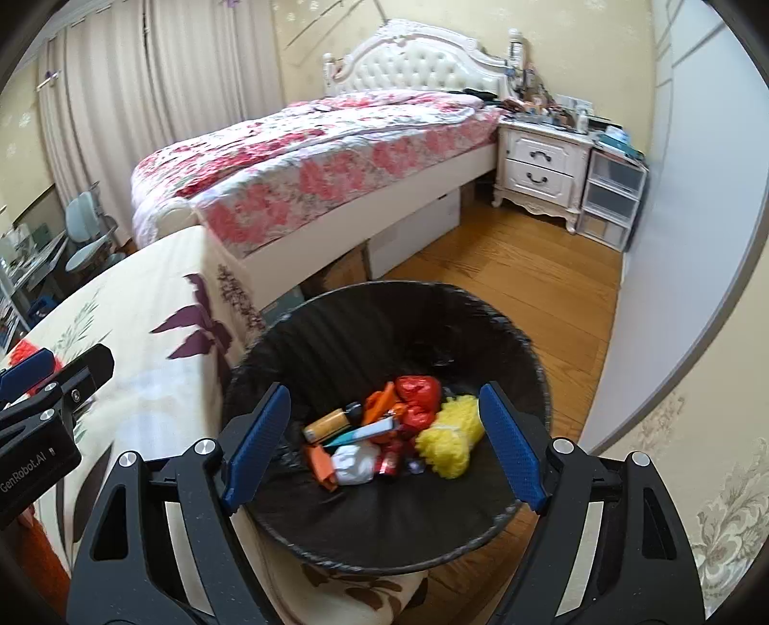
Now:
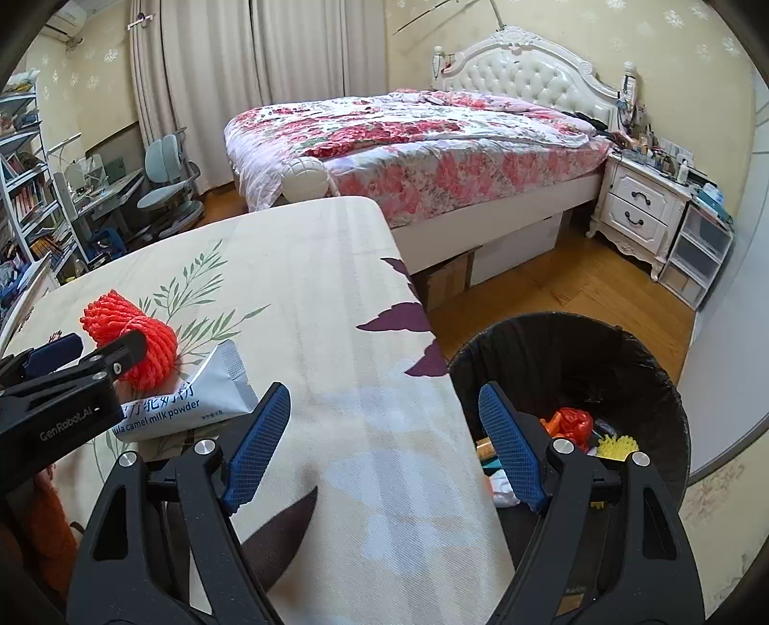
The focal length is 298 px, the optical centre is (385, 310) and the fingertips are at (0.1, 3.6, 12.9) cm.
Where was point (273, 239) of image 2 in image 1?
[125, 280]
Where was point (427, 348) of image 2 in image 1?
[188, 337]
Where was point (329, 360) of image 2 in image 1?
[131, 359]
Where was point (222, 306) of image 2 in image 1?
[90, 338]
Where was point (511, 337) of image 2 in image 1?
[314, 317]
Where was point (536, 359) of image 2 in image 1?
[354, 334]
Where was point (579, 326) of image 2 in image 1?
[393, 291]
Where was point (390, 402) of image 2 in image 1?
[156, 379]
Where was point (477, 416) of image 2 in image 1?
[304, 395]
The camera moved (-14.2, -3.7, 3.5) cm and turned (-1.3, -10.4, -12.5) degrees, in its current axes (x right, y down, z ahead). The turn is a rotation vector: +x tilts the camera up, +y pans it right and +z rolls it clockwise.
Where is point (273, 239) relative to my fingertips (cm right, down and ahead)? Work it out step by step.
Match in image 1: (125, 280)
Lens distortion: too large to triangulate
Depth by eye ~ 28.0 cm
Right of the camera ~ -11.4 cm
Down from the camera ~ -7.2 cm
From the fingertips = (right, down, depth) - fingertips = (-11.4, -7.2, 28.0) - (0.1, 3.6, 12.9) = (-11.5, -10.8, 15.1) cm
If I closed now, would that point be between the fingertips? no
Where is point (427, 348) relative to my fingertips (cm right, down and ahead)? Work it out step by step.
Match in image 1: (188, 337)
Lens distortion: too large to triangulate
Depth by eye ~ 18.1 cm
Right of the camera = (x - centre x) * depth / focal length = (427 - 385) * 18.1 / 298 = 2.6 cm
Down from the camera = (y - centre y) * depth / focal length = (348 - 310) * 18.1 / 298 = 2.3 cm
From the fingertips = (right, down, depth) - fingertips = (2.6, 2.3, 18.1) - (0.1, 3.6, 12.9) = (2.5, -1.3, 5.2) cm
If I closed now, would that point be between the fingertips? no
